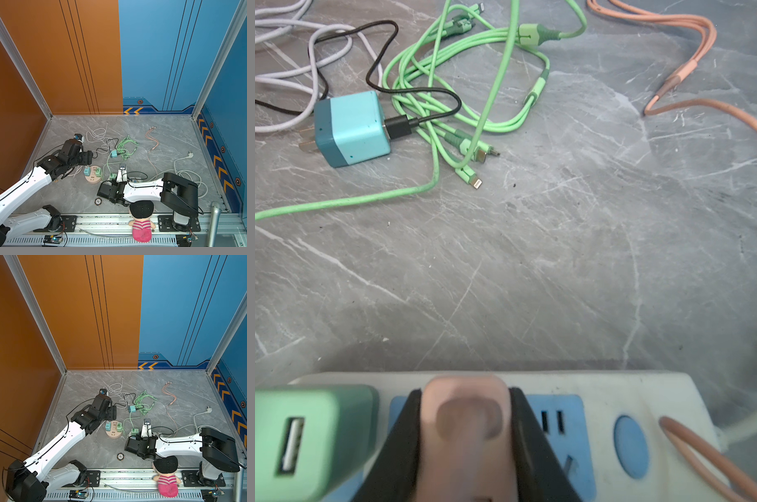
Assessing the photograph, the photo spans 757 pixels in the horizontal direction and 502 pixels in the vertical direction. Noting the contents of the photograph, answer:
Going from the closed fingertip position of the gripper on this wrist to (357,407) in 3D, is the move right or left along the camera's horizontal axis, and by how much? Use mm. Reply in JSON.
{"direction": "left", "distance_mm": 34}

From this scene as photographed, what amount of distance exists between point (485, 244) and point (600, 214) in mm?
81

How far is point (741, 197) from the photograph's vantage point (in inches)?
8.69

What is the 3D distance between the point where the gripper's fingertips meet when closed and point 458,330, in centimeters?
6.6

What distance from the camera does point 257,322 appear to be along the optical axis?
145mm

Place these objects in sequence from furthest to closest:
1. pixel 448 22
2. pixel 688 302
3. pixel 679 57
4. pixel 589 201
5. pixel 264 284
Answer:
1. pixel 679 57
2. pixel 448 22
3. pixel 589 201
4. pixel 688 302
5. pixel 264 284

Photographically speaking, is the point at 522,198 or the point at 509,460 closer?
the point at 509,460

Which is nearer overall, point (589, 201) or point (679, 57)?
point (589, 201)

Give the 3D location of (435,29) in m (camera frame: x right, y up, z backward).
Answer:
(-0.066, 0.194, -0.251)

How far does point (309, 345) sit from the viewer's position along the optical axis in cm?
14.5

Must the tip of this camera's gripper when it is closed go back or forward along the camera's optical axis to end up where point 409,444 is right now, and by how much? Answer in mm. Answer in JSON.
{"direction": "back", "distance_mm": 26}

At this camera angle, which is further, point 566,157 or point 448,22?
point 448,22

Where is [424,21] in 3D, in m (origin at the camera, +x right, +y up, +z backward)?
(-0.083, 0.218, -0.270)

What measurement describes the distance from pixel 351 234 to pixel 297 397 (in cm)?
11.9

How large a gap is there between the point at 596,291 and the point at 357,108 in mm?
193

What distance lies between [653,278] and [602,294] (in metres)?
0.035

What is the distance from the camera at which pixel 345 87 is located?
0.222m

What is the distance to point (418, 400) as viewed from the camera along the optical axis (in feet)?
0.278

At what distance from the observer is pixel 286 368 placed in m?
0.139

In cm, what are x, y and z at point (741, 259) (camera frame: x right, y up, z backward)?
(14.6, -0.4, -20.0)

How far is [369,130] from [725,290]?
0.790 feet

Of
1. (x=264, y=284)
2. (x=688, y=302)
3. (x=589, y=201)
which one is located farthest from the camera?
(x=589, y=201)

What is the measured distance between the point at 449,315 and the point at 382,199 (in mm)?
88

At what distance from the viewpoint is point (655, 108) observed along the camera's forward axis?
247 millimetres

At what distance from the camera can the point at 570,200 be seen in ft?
0.666

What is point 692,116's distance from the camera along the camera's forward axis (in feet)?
0.818

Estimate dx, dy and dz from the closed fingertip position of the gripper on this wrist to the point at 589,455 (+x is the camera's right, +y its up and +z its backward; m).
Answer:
(0.045, -0.025, -0.020)
